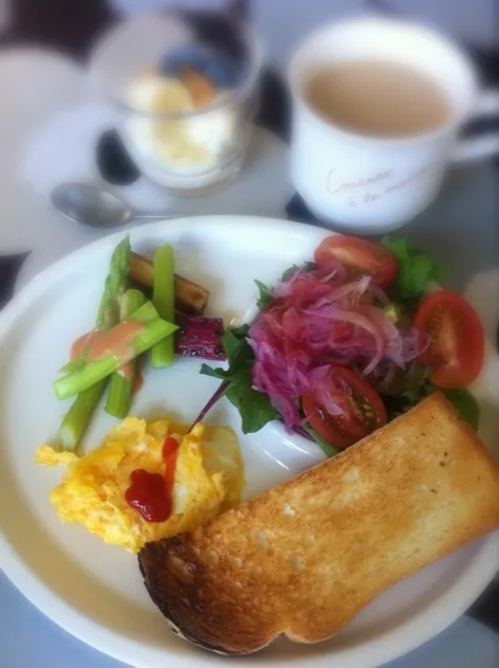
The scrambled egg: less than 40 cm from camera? no
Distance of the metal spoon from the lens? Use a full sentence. From the lens, the metal spoon is about 57.5 cm away.
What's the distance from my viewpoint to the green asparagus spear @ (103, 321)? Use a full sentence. Looking through the camera, the green asparagus spear @ (103, 321) is about 53.0 cm away.
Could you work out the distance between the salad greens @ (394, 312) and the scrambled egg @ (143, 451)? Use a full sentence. The segment joining the salad greens @ (394, 312) and the scrambled egg @ (143, 451) has a length of 12.7 cm.
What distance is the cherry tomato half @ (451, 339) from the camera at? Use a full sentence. The distance between the lens and the cherry tomato half @ (451, 339) is 52.0 cm.
